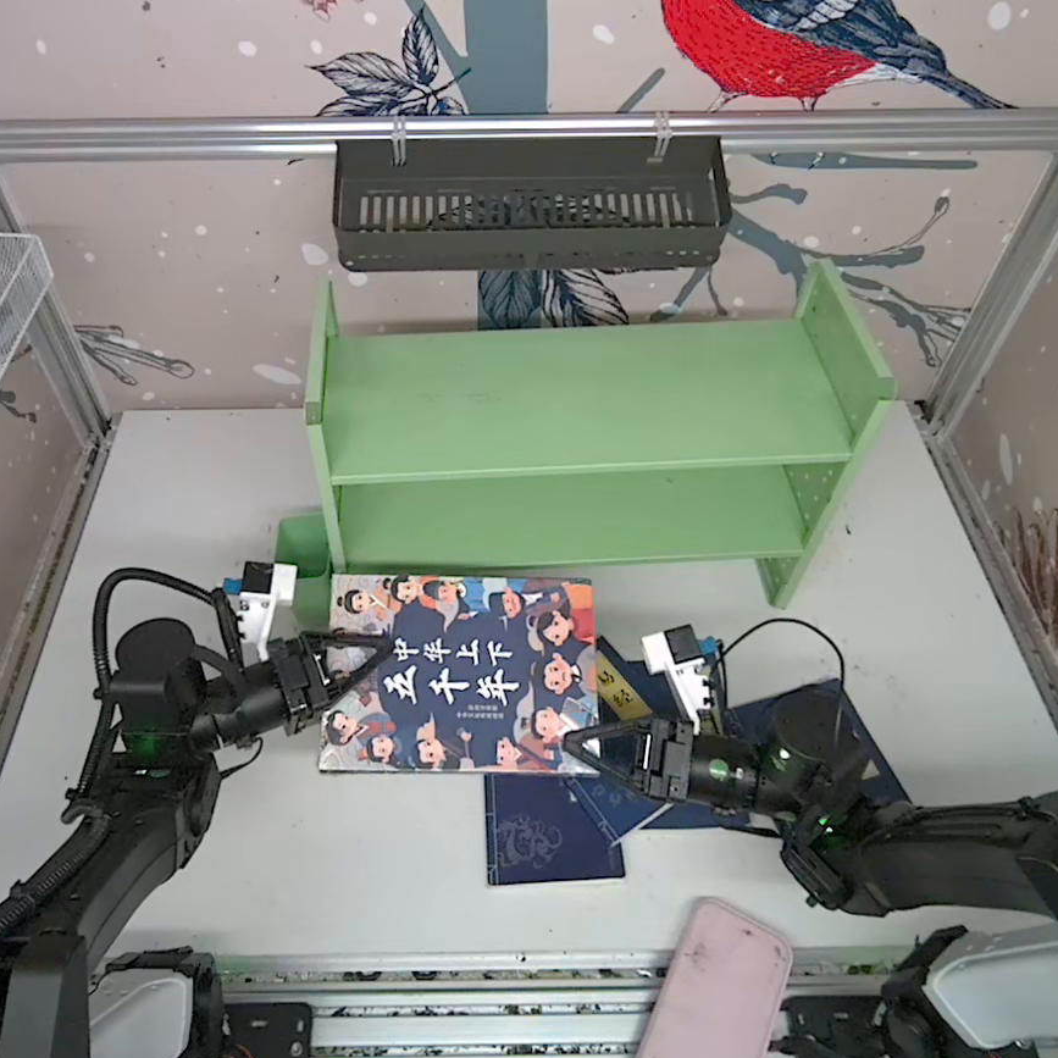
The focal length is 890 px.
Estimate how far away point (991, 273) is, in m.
1.093
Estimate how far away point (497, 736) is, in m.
0.751
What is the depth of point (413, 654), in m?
0.772
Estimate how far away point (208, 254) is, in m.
1.081
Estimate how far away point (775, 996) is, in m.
0.751
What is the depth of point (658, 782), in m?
0.705
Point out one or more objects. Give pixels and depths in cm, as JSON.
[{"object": "black hanging basket", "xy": [402, 205], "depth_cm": 95.0}, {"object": "green wooden shelf", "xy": [602, 444], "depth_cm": 81.8}]
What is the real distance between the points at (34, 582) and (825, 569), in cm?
97.9
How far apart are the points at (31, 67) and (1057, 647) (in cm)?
129.0
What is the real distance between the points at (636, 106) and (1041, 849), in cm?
78.2
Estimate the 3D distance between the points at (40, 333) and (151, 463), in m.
0.213
